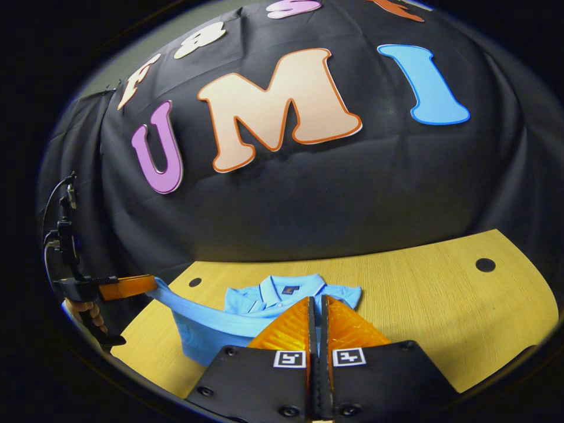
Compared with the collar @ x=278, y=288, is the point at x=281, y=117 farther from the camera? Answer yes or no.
no
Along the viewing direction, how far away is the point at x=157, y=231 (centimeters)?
around 63.4 cm
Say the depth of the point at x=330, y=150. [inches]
around 14.4 in
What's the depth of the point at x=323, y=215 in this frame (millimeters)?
around 438 mm
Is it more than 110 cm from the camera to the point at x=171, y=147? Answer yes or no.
no
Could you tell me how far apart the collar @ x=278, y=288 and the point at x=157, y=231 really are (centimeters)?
around 55.1 cm
